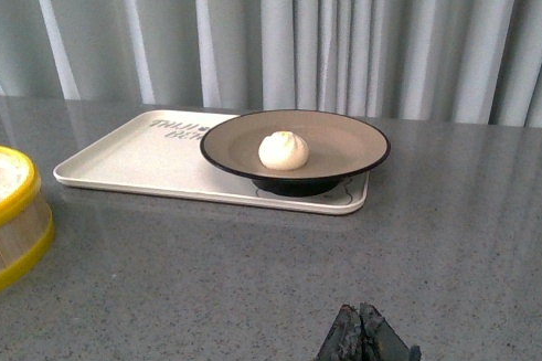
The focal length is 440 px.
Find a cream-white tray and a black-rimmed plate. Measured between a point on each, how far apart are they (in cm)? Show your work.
Cream-white tray: at (150, 156), depth ≈ 59.7 cm
Black-rimmed plate: at (347, 146), depth ≈ 55.6 cm
Gap in the image plane ≈ 26.4 cm
Depth gap = 59.7 − 55.6 = 4.1 cm
Distance = √(gap in the image plane² + depth gap²) = √(26.4² + 4.1²) = 26.7 cm
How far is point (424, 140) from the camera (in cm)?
67.0
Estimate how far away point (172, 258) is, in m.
0.40
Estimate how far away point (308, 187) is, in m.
0.48
